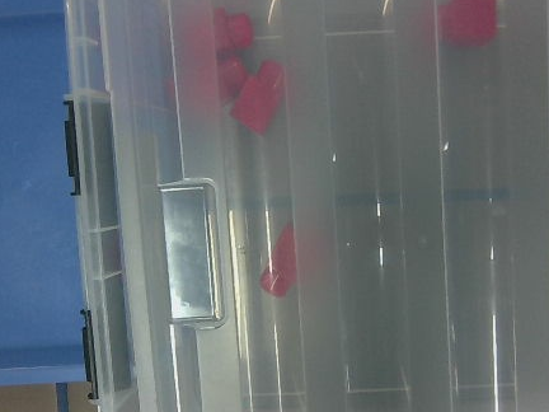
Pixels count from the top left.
- larger camera distance the spot at pixel (23,396) or the spot at pixel (85,173): The spot at pixel (23,396)
- camera-to-spot at pixel (65,403) distance: 521 millimeters
- depth reading for the spot at pixel (47,405): 521 millimeters
- the spot at pixel (32,115)–the spot at pixel (47,405) distance: 252 millimeters
- distance camera to the spot at pixel (32,115): 507 millimeters
- the spot at pixel (33,318) z distance from camera: 517 millimeters
